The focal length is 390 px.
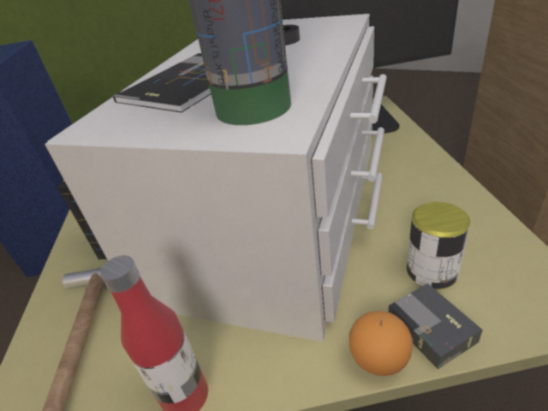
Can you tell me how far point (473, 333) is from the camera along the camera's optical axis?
47.6 cm

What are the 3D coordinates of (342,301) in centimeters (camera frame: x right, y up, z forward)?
(10.0, -14.1, 57.4)

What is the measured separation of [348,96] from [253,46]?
0.161 meters

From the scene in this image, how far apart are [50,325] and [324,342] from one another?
42.6 cm

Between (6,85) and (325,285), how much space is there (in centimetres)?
166.6

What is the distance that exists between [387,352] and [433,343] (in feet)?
0.240

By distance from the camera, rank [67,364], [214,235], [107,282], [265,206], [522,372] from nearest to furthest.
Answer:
[107,282] < [265,206] < [214,235] < [67,364] < [522,372]

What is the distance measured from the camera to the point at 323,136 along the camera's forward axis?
411mm

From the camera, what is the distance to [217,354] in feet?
1.744

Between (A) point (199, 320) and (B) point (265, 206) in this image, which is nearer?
(B) point (265, 206)

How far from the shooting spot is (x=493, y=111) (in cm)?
164.1

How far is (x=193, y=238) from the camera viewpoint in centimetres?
47.2

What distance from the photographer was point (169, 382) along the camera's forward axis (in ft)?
1.380

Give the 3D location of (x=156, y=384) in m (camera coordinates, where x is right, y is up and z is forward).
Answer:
(-0.126, -0.191, 0.419)

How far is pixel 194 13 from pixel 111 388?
465mm

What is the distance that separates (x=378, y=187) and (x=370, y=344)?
1.035 feet

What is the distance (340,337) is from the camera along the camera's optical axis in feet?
1.731

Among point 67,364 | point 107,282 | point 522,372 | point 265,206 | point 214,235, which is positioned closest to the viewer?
point 107,282

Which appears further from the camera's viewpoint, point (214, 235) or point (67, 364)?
point (67, 364)

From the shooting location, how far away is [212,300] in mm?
544

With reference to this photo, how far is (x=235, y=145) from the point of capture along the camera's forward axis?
0.385 meters

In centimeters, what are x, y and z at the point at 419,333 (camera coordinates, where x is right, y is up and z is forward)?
(18.1, -15.9, 48.6)

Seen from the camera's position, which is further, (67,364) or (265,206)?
(67,364)
